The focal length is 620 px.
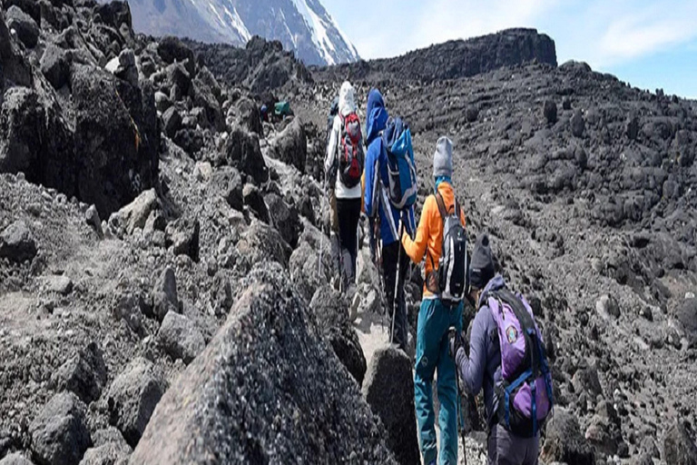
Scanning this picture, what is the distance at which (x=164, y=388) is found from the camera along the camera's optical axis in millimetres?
3857

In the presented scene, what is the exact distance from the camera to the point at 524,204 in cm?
3225

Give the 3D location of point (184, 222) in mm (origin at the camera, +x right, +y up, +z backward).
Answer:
(-1820, 116, -6887)

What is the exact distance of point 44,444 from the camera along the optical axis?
10.9 ft

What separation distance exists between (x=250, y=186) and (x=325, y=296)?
15.0 ft

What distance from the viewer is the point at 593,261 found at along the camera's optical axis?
1032 inches

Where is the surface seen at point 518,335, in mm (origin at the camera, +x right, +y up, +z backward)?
(1023, -619, -3727)

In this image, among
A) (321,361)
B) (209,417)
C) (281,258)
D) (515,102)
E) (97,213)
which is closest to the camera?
(209,417)

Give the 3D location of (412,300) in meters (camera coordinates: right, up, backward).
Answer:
(1.00, -1.06, -9.70)

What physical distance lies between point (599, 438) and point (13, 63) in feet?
38.6

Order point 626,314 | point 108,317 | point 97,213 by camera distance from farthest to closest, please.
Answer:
point 626,314, point 97,213, point 108,317

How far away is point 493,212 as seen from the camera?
1161 inches

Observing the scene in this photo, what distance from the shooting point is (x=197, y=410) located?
198 centimetres

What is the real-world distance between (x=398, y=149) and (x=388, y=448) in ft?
9.68

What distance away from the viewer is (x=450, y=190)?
15.4ft

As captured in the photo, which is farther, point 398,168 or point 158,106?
point 158,106

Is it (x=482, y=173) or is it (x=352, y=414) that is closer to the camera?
(x=352, y=414)

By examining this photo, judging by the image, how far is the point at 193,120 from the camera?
12.6 meters

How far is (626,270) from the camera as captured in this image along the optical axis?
26188 mm

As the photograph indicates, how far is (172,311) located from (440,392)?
226 cm

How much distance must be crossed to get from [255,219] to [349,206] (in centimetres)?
277

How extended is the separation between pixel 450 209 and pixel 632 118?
39908 mm

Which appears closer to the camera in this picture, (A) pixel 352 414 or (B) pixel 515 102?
(A) pixel 352 414
